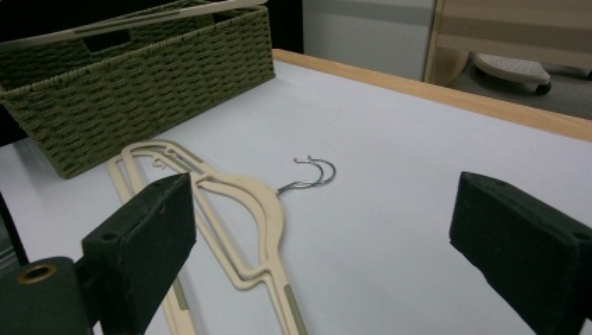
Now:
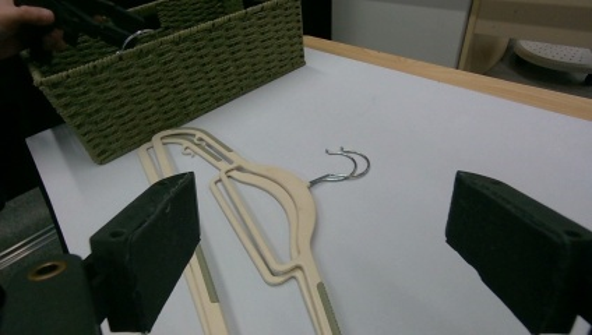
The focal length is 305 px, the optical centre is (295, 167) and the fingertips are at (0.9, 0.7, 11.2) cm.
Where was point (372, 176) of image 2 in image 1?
[338, 182]
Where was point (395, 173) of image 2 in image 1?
[360, 179]
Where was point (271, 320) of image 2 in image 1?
[240, 324]
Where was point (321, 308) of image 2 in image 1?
[288, 309]
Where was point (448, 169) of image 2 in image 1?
[414, 175]
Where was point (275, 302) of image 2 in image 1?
[244, 306]
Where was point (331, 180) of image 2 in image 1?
[299, 187]
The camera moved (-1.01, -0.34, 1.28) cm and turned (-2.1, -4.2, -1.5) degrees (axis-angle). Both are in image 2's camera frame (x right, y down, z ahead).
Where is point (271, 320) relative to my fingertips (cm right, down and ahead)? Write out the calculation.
Same point in image 1: (240, 324)
Lens distortion: small, but the parallax is too slight for a reliable depth
Depth by eye ~ 22.0 cm
Right of the camera = (x - centre x) * depth / focal length = (271 - 295) * 22.0 / 305 = -1.7 cm
Down from the camera = (y - centre y) * depth / focal length = (320 - 167) * 22.0 / 305 = 11.0 cm
From the fingertips = (right, down, depth) - fingertips = (-1.7, 11.0, 22.0) - (0.9, 0.7, 11.2) = (-2.6, 10.3, 10.8) cm
Between the fingers? no
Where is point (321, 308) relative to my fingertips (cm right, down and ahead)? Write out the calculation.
Same point in image 1: (288, 309)
Lens distortion: small, but the parallax is too slight for a reliable depth
Depth by eye ~ 22.0 cm
Right of the camera = (x - centre x) * depth / focal length = (321 - 295) * 22.0 / 305 = 1.9 cm
Down from the camera = (y - centre y) * depth / focal length = (308 - 167) * 22.0 / 305 = 10.2 cm
From the fingertips = (right, down, depth) - fingertips = (1.9, 10.2, 22.0) - (0.9, 0.7, 11.2) = (1.0, 9.5, 10.8) cm
Between the fingers? no
